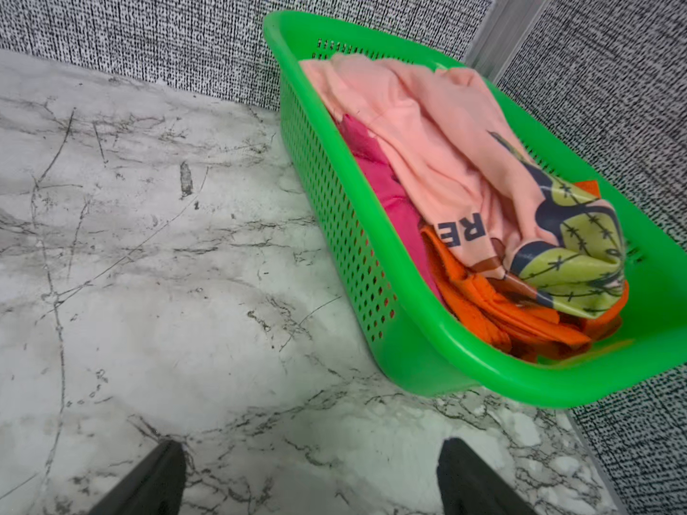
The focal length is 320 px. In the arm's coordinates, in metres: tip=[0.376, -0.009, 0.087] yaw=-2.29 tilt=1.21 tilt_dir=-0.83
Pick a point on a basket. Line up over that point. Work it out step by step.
Basket: at (344, 223)
Spot straight below the gripper: (269, 511)
Offset right in the picture ≈ 0.028 m
Offset up in the picture ≈ 0.148 m
Picture right, in the arm's axes = (cos(yaw), sin(yaw)) = (cos(-2.29), sin(-2.29)) = (-0.659, -0.752)
Picture up, in the arm's axes = (-sin(yaw), cos(yaw)) = (0.752, -0.659)
Move = offset right × picture right + offset up × picture up = 0.028 × (-0.659, -0.752) + 0.148 × (0.752, -0.659) = (0.093, -0.119) m
Goal = tip + move = (0.376, -0.009) + (0.093, -0.119) = (0.469, -0.128) m
Distance to move = √(0.093² + (-0.119)²) = 0.151 m
Lined up before the move (within 0.02 m)? 0.151 ≥ 0.02, so no
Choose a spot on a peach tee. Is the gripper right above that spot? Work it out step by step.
Peach tee: at (423, 134)
Spot straight below the gripper: (269, 511)
Offset right in the picture ≈ 0.065 m
Offset up in the picture ≈ 0.182 m
Picture right, in the arm's axes = (cos(yaw), sin(yaw)) = (cos(-2.29), sin(-2.29)) = (-0.659, -0.752)
Picture up, in the arm's axes = (-sin(yaw), cos(yaw)) = (0.752, -0.659)
Move = offset right × picture right + offset up × picture up = 0.065 × (-0.659, -0.752) + 0.182 × (0.752, -0.659) = (0.094, -0.169) m
Goal = tip + move = (0.376, -0.009) + (0.094, -0.169) = (0.470, -0.178) m
Distance to move = √(0.094² + (-0.169)²) = 0.193 m
Lined up (within 0.02 m)? 0.193 ≥ 0.02, so no
